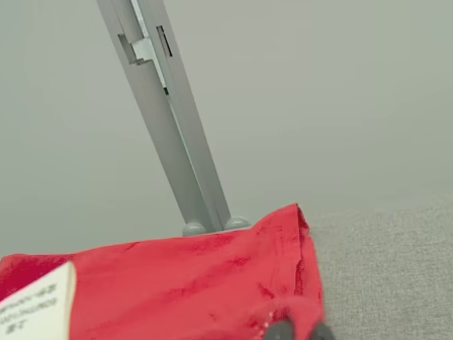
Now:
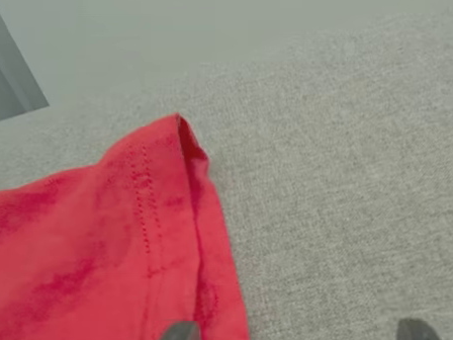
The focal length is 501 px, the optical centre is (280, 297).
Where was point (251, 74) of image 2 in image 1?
[426, 236]
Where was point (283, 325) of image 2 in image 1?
out of view
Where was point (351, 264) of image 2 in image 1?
out of view
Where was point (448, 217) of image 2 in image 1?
out of view
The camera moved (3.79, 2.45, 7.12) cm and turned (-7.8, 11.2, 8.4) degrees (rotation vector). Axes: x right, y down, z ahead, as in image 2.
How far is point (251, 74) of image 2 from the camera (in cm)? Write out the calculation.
In image 1: (426, 236)
Lens distortion: small
With the camera's turn undone = (426, 236) rotated by (7.8, -11.2, -8.4) degrees = (312, 155)
Shift in y = 155 - 74 = 81 px
Pixels from centre = 155 - 297 = -142 px
Depth = (focal length * move down - pixels from centre * move ahead) / shift = (501 * 2.45 - (-142) * 7.12) / 81 = (1227.45 - (-1011.04)) / 81 = 2238.49 / 81 = 27.6 cm
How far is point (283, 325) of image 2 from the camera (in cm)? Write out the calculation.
In image 1: out of view, so can't triangulate
Depth ~ 13.9 cm
